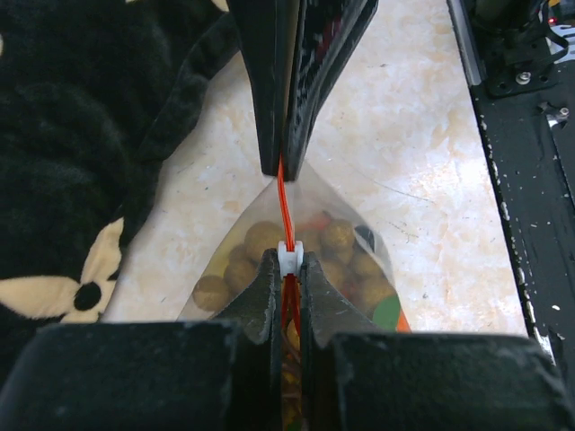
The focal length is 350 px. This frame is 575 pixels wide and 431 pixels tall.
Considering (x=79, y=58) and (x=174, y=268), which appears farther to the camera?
(x=174, y=268)

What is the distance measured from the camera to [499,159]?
360 mm

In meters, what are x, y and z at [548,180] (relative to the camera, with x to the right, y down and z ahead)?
(0.256, -0.036, 0.346)

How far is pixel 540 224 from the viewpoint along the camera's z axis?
0.339 metres

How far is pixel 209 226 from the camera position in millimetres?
395

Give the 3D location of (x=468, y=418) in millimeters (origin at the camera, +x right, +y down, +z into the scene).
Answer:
(15, 17, 29)

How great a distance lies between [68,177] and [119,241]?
0.088 metres

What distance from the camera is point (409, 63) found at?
0.402 meters

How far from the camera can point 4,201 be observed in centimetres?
27.6

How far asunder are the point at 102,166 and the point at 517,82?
16.83 inches

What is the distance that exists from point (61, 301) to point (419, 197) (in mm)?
365

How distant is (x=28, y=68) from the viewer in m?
0.266

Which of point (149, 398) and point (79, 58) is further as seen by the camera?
point (79, 58)

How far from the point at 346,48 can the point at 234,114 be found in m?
0.312

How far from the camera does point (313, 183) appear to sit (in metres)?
0.385

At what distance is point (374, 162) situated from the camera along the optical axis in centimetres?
38.2

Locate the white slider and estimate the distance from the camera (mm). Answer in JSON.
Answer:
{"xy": [287, 256], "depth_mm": 131}

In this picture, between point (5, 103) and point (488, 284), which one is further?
point (488, 284)

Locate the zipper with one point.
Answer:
[286, 202]
